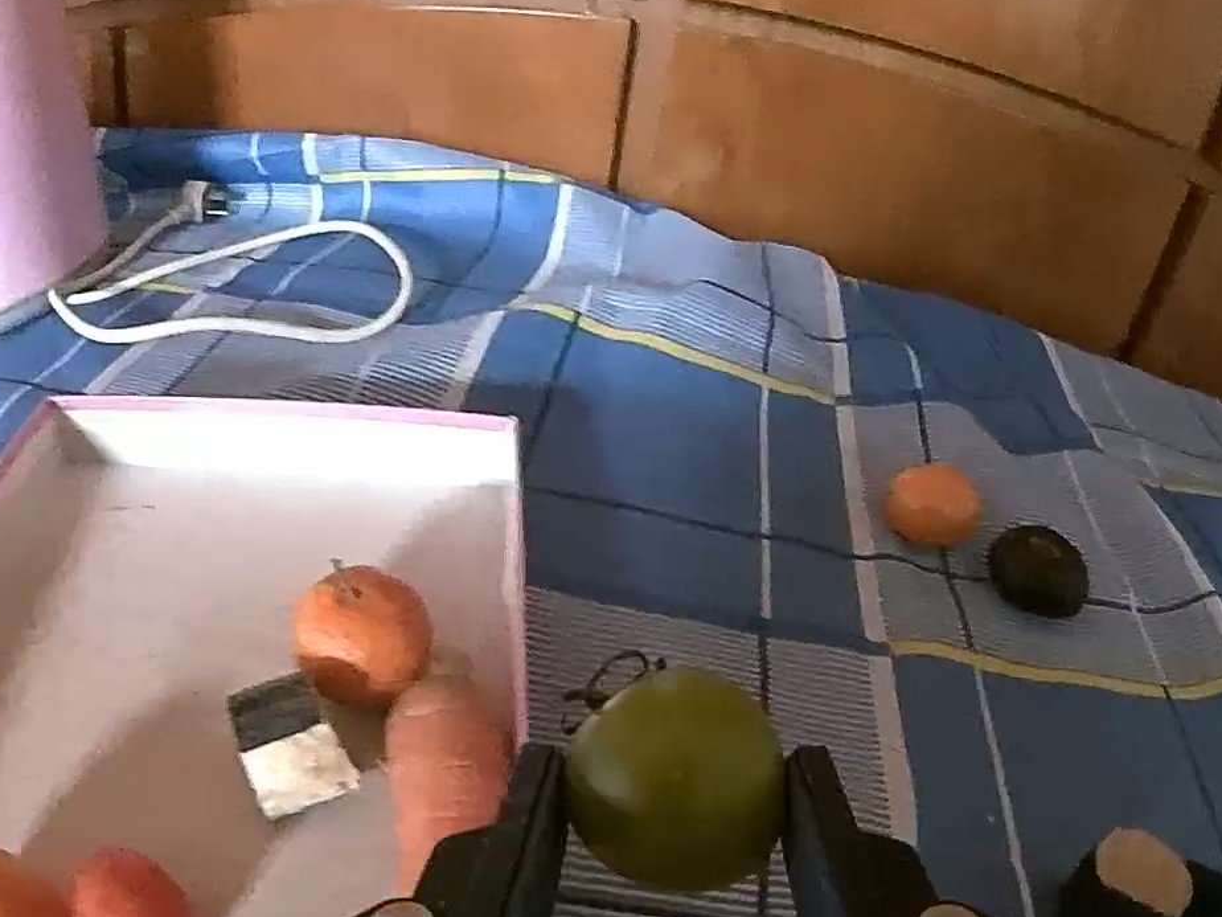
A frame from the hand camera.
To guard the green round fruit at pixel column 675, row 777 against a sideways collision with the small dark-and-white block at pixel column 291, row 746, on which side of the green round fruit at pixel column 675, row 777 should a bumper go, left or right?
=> left
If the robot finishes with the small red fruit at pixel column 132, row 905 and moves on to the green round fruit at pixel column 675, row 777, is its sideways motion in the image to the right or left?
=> right
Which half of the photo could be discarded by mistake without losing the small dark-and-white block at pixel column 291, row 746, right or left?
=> right
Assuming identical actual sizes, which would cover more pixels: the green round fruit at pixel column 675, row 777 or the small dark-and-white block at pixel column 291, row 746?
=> the green round fruit
